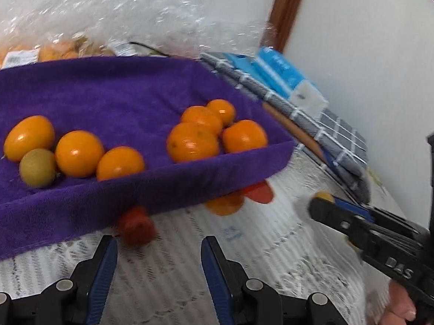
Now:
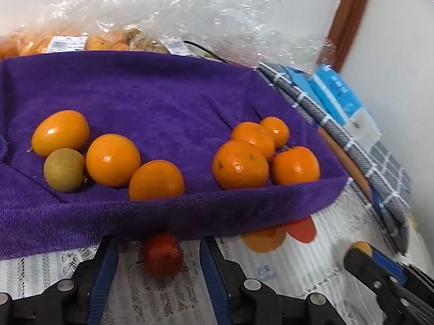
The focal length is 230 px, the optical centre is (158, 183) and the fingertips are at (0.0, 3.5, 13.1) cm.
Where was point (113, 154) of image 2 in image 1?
[80, 147]
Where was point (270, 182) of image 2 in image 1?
[221, 152]
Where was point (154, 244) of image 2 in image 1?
[128, 218]
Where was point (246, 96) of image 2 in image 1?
[191, 84]
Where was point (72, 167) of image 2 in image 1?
[45, 163]
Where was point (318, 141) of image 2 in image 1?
[263, 113]
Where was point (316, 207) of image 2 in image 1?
[270, 171]
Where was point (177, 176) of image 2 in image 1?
[138, 157]
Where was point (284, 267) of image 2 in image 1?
[249, 226]
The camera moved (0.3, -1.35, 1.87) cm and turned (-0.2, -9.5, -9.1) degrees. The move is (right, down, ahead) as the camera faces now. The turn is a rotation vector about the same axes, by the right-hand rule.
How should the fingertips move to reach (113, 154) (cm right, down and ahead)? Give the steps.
Same point in image 1: (80, 147)
Lens distortion: too large to triangulate
Depth ≈ 13.0 cm
Right of the camera = (x - centre x) × depth / focal length = (113 - 158) × 13.0 / 230 = -2.5 cm
Down from the camera = (y - centre y) × depth / focal length = (154 - 183) × 13.0 / 230 = -1.6 cm
Offset = (right, down, depth) - fingertips = (-2.5, -1.6, 13.0) - (0.0, 3.5, 13.1) = (-2.5, -5.1, -0.1) cm
Between the fingers? no
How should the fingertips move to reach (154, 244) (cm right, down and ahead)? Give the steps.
Same point in image 1: (128, 218)
Lens distortion: too large to triangulate
Depth ≈ 11.2 cm
Right of the camera = (x - centre x) × depth / focal length = (154 - 158) × 11.2 / 230 = -0.2 cm
Down from the camera = (y - centre y) × depth / focal length = (244 - 183) × 11.2 / 230 = 3.0 cm
Offset = (right, down, depth) - fingertips = (-0.2, 3.0, 11.2) - (0.0, 3.5, 13.1) = (-0.2, -0.5, -1.9) cm
Between the fingers? yes
